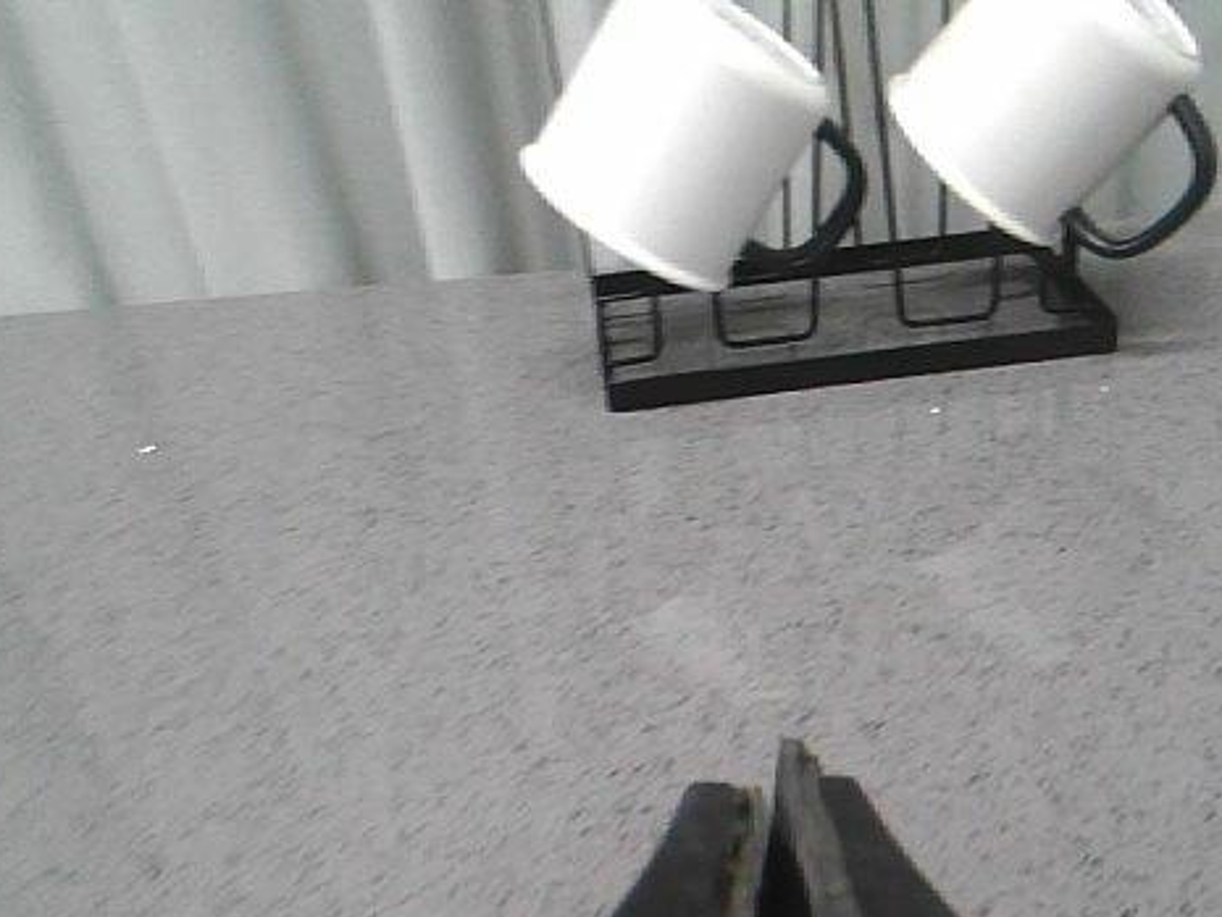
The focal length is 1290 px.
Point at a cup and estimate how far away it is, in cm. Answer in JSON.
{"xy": [671, 137], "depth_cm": 46.2}
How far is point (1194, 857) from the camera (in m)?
0.322
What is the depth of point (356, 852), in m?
0.344
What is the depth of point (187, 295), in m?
0.711
